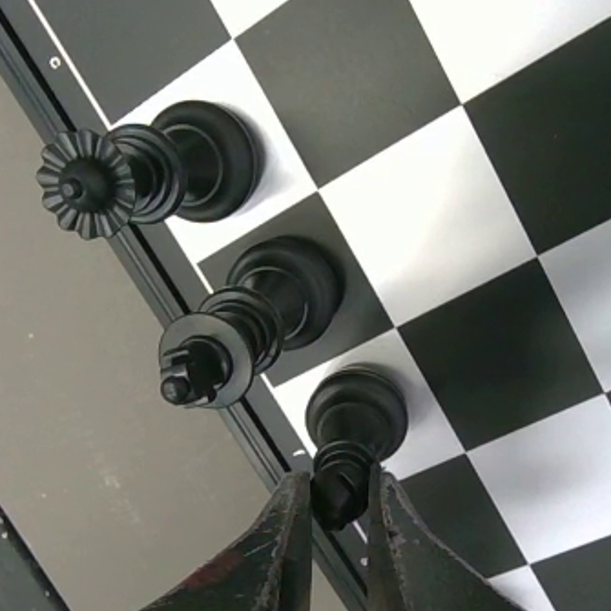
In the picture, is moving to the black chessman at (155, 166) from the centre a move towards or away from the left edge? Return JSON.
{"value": "towards"}
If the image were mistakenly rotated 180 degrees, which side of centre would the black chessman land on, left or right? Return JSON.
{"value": "right"}
